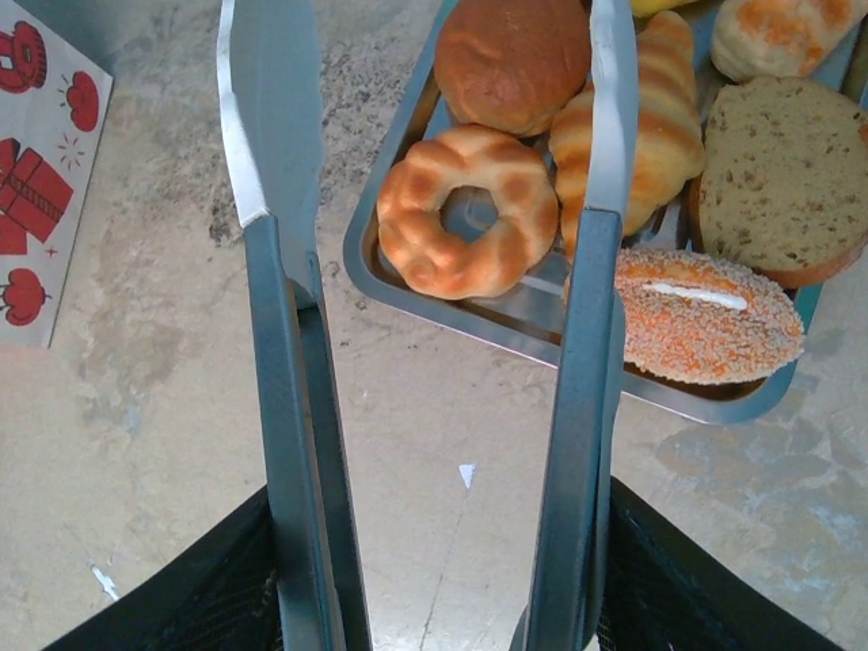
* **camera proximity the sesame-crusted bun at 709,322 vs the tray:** the sesame-crusted bun
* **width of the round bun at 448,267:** 10.3 centimeters
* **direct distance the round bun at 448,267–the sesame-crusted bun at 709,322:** 13.5 centimeters
